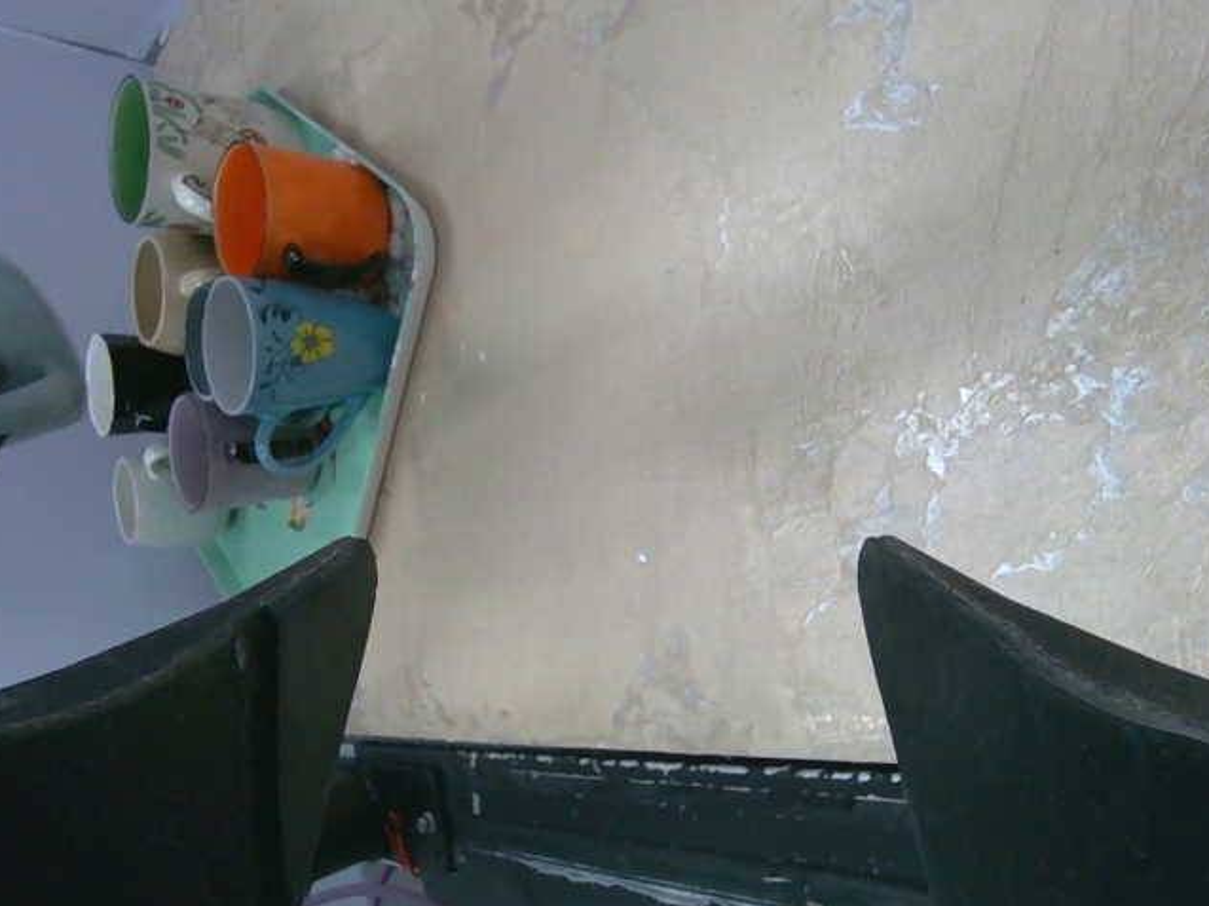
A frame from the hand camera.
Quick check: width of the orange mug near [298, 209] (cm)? 8.0 cm
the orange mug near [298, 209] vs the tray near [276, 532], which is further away the tray
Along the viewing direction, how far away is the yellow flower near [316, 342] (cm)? 48.7 cm
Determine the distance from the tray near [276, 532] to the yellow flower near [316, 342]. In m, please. 0.291 m
